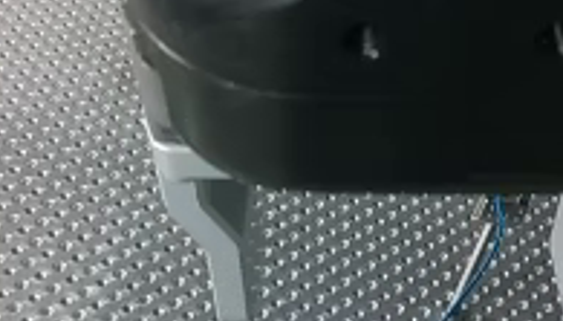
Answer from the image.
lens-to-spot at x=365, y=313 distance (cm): 62.0
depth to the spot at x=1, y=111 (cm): 72.6
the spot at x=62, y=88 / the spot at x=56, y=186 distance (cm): 12.1
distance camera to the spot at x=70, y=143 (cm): 71.1
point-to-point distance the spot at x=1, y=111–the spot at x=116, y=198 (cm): 13.0
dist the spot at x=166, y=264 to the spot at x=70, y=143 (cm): 14.5
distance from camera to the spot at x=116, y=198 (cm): 67.3
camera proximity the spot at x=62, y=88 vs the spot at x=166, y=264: spot at x=166, y=264
